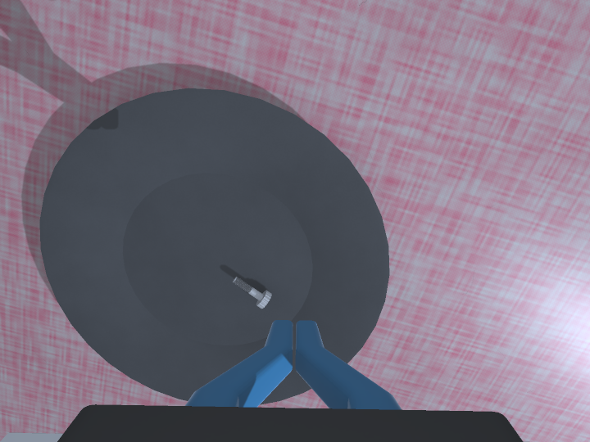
[request] From this vantage point, how far off is the plate near (205, 224)?
A) 22.0 centimeters
B) 10.4 centimeters
[reply] A
[request] Depth estimate for the bolt near (254, 292), please.
A) 47.1 centimeters
B) 22.6 centimeters
[reply] B
[request] In this picture, how far from the camera is the surface at (215, 300)?
A) 23.9 centimeters
B) 45.1 centimeters
[reply] A
[request] i need the depth for the surface at (34, 415)
A) 29.4 centimeters
B) 6.4 centimeters
C) 13.8 centimeters
[reply] A
[request] Okay, the surface at (56, 337) versus the surface at (324, 60): which one's closer to the camera?
A) the surface at (56, 337)
B) the surface at (324, 60)
[reply] B
[request] What depth would a depth sensor at the camera report for the surface at (415, 173)?
A) 54.3 centimeters
B) 20.5 centimeters
C) 33.4 centimeters
[reply] B
